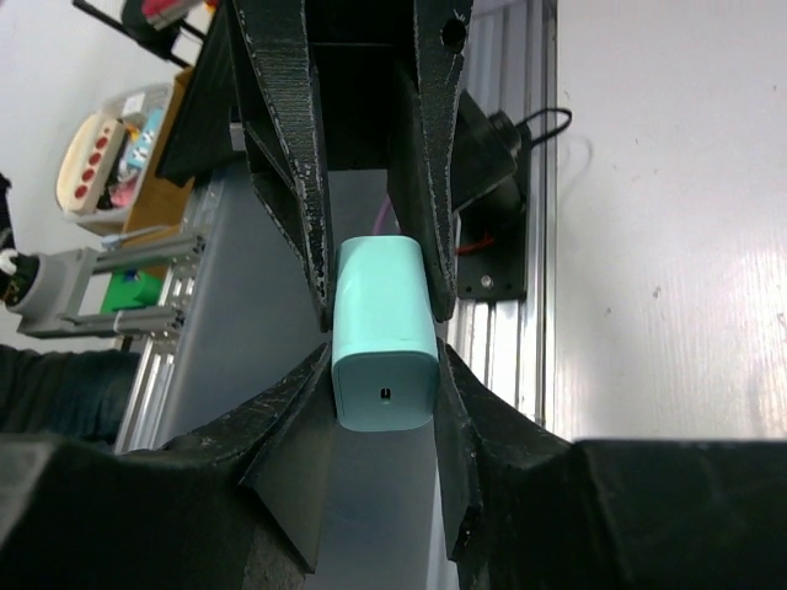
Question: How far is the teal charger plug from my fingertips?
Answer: around 0.031 m

